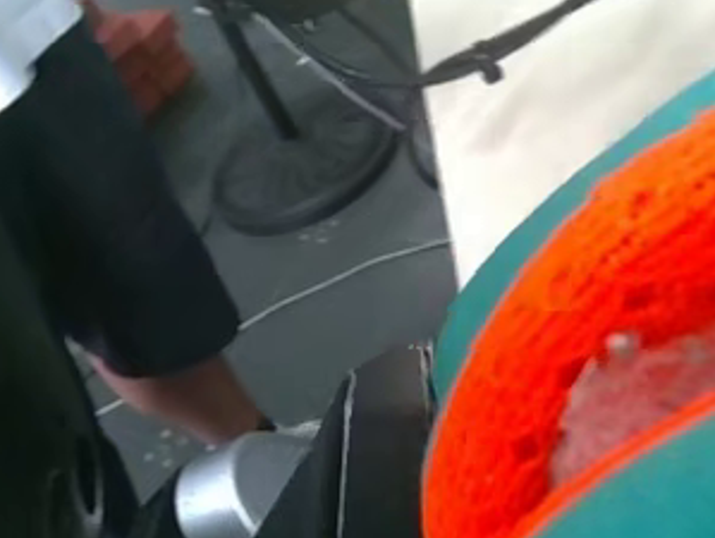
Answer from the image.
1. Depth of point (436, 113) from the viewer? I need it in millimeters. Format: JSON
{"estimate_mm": 471}
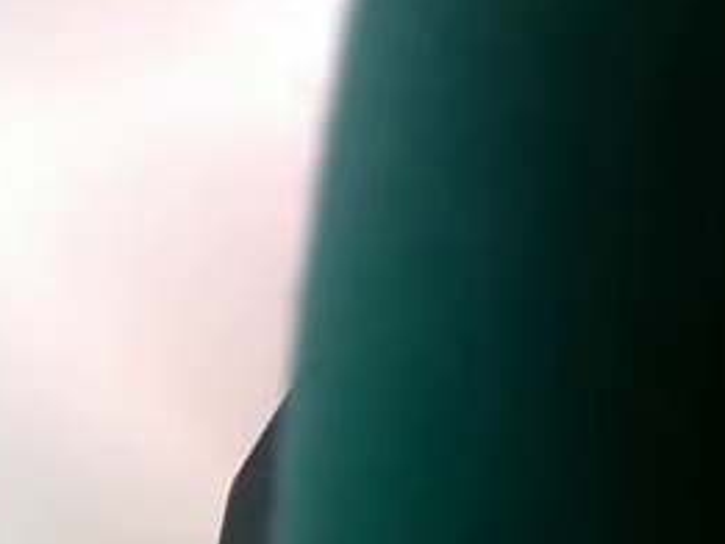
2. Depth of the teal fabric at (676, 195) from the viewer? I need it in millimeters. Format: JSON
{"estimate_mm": 51}
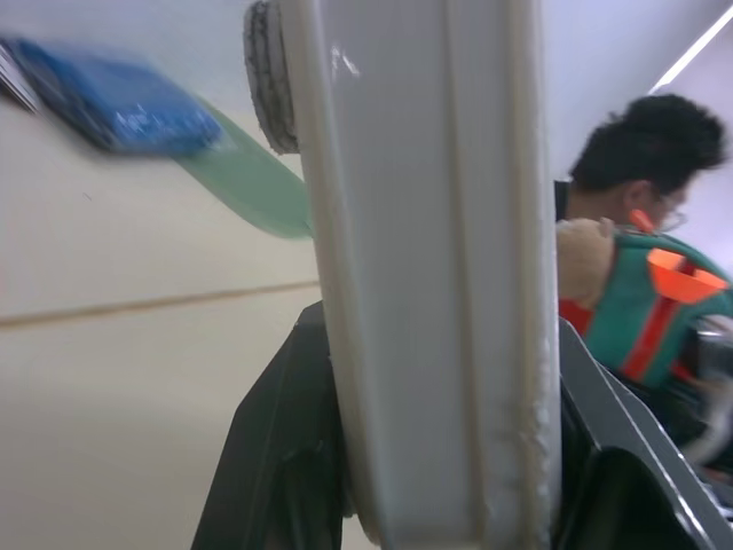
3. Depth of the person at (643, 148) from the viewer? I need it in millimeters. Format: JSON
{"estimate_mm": 873}
